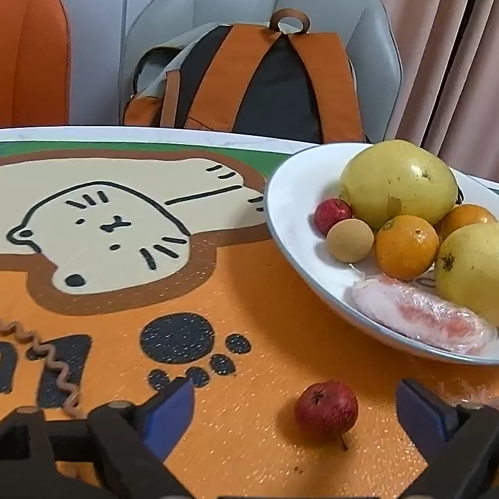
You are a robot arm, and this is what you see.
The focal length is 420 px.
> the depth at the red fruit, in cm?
16 cm
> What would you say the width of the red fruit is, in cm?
3 cm
